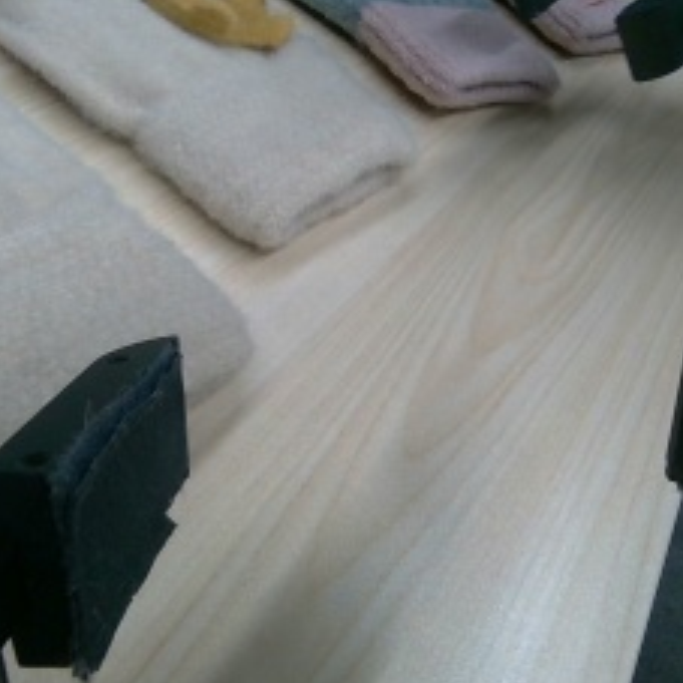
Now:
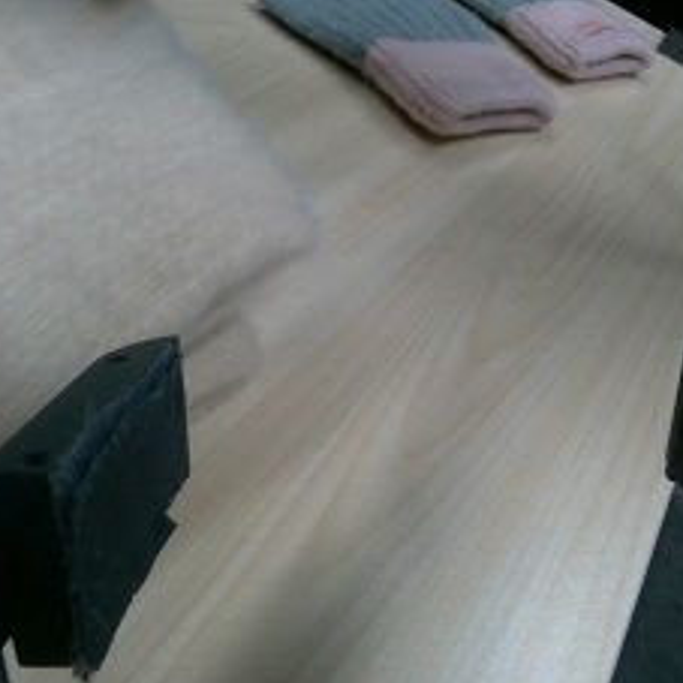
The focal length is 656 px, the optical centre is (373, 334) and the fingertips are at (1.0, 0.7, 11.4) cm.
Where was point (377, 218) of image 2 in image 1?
[373, 195]
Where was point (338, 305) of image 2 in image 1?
[332, 290]
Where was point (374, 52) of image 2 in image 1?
[369, 16]
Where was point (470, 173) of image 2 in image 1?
[470, 147]
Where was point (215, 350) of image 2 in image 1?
[201, 341]
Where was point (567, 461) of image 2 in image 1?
[575, 462]
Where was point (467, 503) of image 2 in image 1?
[473, 508]
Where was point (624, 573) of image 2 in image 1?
[637, 580]
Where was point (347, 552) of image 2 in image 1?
[347, 563]
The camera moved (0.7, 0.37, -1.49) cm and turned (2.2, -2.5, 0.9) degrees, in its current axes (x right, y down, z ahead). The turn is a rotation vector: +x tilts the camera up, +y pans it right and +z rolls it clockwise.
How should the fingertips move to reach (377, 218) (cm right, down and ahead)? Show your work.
In image 1: (373, 195)
Lens distortion: small
Corrected for the turn = (373, 195) rotated by (-2.2, 2.5, -0.9) degrees = (400, 221)
Disparity in x = 400 - 377 = 23 px
Pixels from centre = 400 - 373 = 27 px
Depth = (focal length * move right - pixels from centre * move ahead) / disparity = (656 * 0.7 - 27 * (-1.49)) / 23 = (459.2 - (-40.23)) / 23 = 499.43 / 23 = 21.7 cm
Right of the camera = (x - centre x) * depth / focal length = (377 - 373) * 21.7 / 656 = 0.1 cm
Down from the camera = (y - centre y) * depth / focal length = (218 - 334) * 21.7 / 656 = -3.8 cm
From the fingertips = (right, down, depth) - fingertips = (0.1, -3.8, 21.7) - (1.0, 0.7, 11.4) = (-0.9, -4.5, 10.3) cm
Between the fingers? no
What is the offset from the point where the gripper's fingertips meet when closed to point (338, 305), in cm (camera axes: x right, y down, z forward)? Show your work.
In image 1: (332, 290)
Lens distortion: small
Corrected for the turn = (332, 290) rotated by (-2.2, 2.5, -0.9) degrees = (360, 316)
Disparity in x = 360 - 338 = 22 px
Pixels from centre = 360 - 373 = -13 px
Depth = (focal length * move right - pixels from centre * move ahead) / disparity = (656 * 0.7 - (-13) * (-1.49)) / 22 = (459.2 - 19.37) / 22 = 439.83 / 22 = 20.0 cm
Right of the camera = (x - centre x) * depth / focal length = (338 - 373) * 20.0 / 656 = -1.1 cm
Down from the camera = (y - centre y) * depth / focal length = (305 - 334) * 20.0 / 656 = -0.9 cm
From the fingertips = (right, down, depth) - fingertips = (-1.1, -0.9, 20.0) - (1.0, 0.7, 11.4) = (-2.1, -1.6, 8.6) cm
Between the fingers? no
